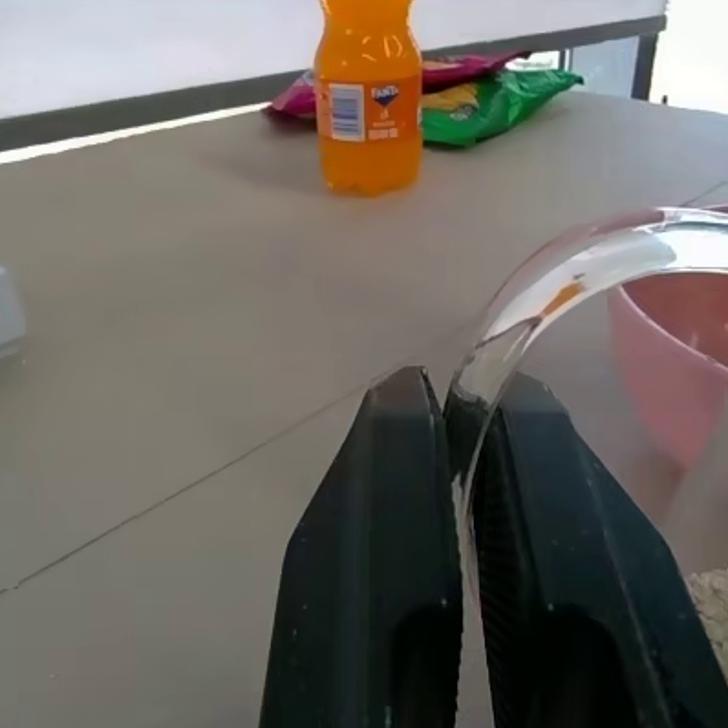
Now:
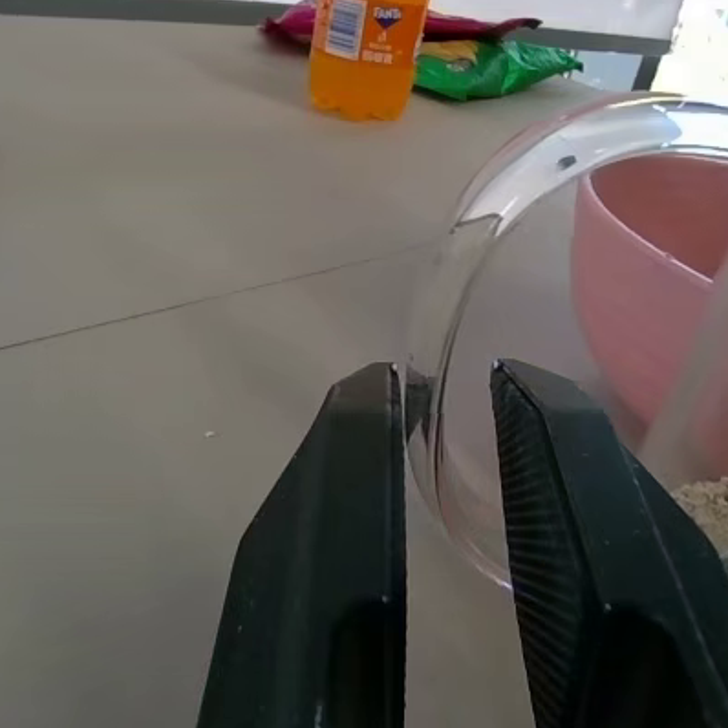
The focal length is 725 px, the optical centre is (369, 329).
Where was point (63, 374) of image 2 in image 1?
[155, 554]
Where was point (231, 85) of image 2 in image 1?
[248, 182]
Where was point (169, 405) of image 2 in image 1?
[256, 569]
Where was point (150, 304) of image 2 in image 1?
[219, 458]
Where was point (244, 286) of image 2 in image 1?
[301, 418]
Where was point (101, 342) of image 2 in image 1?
[183, 512]
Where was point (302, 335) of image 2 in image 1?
hidden
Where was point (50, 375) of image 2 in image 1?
[144, 559]
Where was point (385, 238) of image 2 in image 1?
[423, 331]
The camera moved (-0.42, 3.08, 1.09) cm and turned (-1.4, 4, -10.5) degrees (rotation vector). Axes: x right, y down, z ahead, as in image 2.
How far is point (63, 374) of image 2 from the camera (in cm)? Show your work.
Same point in image 1: (155, 554)
Lens distortion: small
With the camera's turn undone = (155, 554) rotated by (1.4, -4, 10.5) degrees = (64, 492)
Parallax in y = 492 - 374 = 118 px
Pixels from centre = 492 - 329 = 163 px
Depth = (focal length * move down - pixels from centre * move ahead) / parallax = (725 * 3.08 - 163 * 1.09) / 118 = (2233 - 177.67) / 118 = 2055.33 / 118 = 17.4 cm
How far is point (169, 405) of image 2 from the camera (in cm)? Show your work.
Same point in image 1: (256, 569)
Lens distortion: small
With the camera's turn undone = (256, 569) rotated by (1.4, -4, 10.5) degrees = (164, 524)
Parallax in y = 524 - 405 = 119 px
Pixels from centre = 524 - 329 = 195 px
Depth = (focal length * move down - pixels from centre * move ahead) / parallax = (725 * 3.08 - 195 * 1.09) / 119 = (2233 - 212.55) / 119 = 2020.45 / 119 = 17.0 cm
